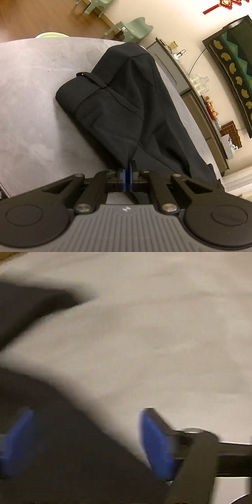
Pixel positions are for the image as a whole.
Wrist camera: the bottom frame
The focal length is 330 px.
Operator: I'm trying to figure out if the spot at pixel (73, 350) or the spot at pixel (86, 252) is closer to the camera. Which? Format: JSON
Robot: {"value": "spot at pixel (73, 350)"}
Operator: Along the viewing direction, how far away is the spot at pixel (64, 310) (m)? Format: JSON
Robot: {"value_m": 0.387}
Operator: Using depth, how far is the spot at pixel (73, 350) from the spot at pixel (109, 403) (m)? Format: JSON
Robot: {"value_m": 0.083}
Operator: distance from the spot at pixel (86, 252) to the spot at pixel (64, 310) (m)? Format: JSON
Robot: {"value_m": 0.154}
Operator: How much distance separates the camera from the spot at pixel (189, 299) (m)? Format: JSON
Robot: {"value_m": 0.348}
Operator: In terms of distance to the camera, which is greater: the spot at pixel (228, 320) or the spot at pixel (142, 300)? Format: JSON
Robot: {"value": "spot at pixel (142, 300)"}
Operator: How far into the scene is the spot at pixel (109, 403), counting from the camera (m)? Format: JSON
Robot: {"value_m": 0.272}
